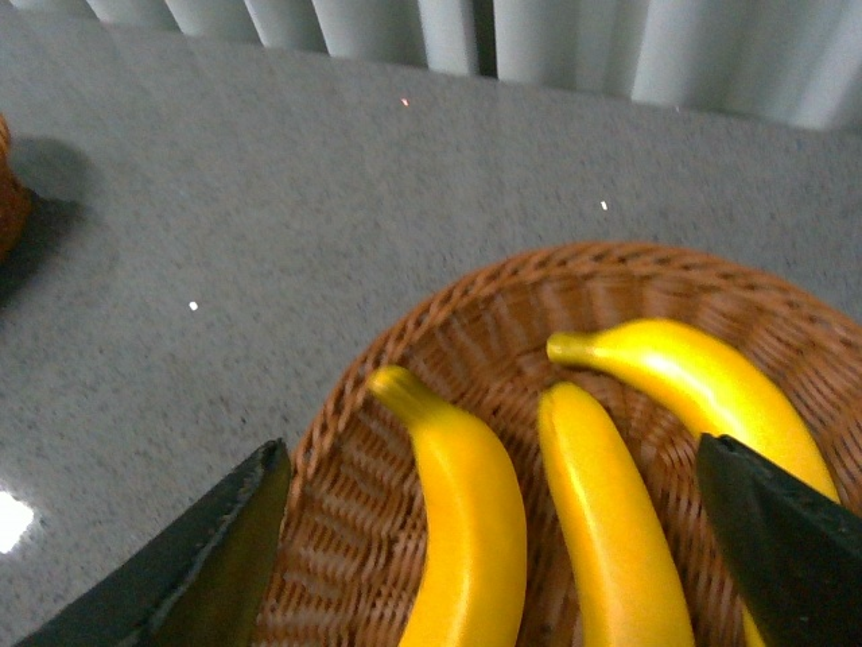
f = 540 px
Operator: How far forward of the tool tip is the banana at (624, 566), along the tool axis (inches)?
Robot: 1.8 in
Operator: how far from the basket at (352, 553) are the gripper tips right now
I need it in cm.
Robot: 16.6 cm
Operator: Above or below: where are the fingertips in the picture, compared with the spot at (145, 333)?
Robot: Below
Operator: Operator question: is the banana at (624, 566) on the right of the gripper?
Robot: Yep
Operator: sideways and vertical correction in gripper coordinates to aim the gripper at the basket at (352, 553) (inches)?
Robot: 1.7 in left and 5.4 in down
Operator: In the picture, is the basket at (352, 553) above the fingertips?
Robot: Nope
